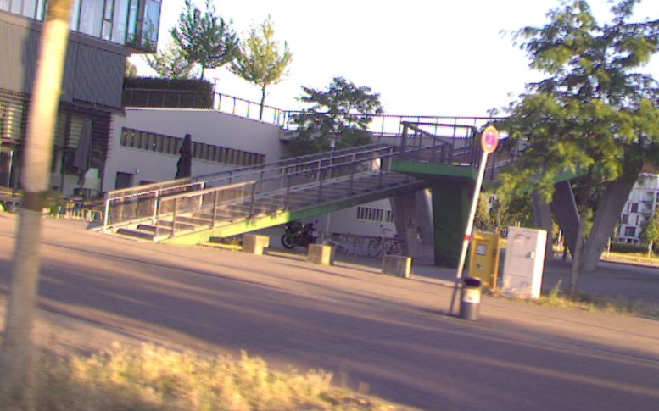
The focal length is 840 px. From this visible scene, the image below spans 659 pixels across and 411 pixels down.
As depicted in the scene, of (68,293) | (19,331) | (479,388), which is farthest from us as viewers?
(68,293)

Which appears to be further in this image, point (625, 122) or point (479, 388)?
point (625, 122)

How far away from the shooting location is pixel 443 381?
28.7 feet

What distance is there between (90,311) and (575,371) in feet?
20.7

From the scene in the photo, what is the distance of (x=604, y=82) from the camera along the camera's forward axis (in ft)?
60.5

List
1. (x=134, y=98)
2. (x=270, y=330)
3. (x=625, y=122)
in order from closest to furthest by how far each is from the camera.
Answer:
1. (x=270, y=330)
2. (x=625, y=122)
3. (x=134, y=98)

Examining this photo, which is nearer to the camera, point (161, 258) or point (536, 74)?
point (161, 258)

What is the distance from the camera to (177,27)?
196 feet

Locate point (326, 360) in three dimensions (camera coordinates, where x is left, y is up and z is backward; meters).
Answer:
(0.02, -1.67, -9.38)

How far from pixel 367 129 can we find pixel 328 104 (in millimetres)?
2420

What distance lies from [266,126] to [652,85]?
36484mm

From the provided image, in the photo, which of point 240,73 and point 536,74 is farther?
point 240,73

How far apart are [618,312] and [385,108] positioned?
28.4m

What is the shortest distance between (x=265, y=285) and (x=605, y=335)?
21.1ft

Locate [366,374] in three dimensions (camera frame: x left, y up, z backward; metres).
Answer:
(-0.41, -1.71, -8.78)

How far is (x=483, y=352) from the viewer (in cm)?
1072

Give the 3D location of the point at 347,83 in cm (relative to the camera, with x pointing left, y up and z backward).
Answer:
(-104, 616, -4438)

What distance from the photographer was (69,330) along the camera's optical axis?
9.72 m

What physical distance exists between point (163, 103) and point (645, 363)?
4359 centimetres

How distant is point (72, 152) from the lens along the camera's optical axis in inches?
1719

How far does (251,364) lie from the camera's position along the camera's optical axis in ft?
28.5

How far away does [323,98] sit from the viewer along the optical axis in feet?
143

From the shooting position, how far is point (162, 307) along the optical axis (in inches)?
491
